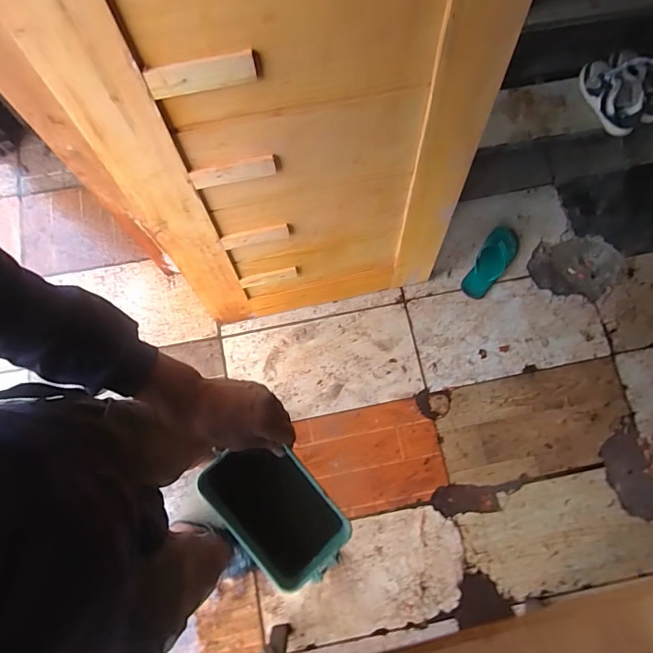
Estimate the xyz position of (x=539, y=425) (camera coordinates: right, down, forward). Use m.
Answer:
(0.648, 0.302, 1.306)

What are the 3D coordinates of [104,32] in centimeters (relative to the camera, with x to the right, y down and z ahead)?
(-27.9, -37.1, 54.1)

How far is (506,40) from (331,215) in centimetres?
46.1

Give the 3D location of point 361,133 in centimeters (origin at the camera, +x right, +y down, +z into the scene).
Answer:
(6.5, -35.5, 78.9)

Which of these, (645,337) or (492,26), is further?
(645,337)

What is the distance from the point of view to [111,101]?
61.7 centimetres

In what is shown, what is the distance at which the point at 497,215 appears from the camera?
143.6 centimetres

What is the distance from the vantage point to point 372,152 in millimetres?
834

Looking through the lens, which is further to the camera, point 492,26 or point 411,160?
point 411,160

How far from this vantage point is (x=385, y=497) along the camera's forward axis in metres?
1.282

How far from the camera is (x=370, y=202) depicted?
3.185 ft

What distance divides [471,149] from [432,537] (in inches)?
41.29

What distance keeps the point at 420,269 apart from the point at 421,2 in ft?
2.617

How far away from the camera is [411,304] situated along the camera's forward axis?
1404 mm

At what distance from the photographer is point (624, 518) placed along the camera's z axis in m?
1.247

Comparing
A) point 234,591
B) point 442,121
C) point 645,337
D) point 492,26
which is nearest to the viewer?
point 492,26

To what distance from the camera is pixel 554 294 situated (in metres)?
1.393

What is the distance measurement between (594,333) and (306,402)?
93.9 centimetres

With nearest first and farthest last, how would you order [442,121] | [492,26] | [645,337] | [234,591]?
[492,26] < [442,121] < [234,591] < [645,337]

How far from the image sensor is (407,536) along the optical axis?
1.255 meters

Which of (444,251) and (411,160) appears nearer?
(411,160)

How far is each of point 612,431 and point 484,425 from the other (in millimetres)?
380

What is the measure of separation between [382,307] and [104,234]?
95.9 centimetres
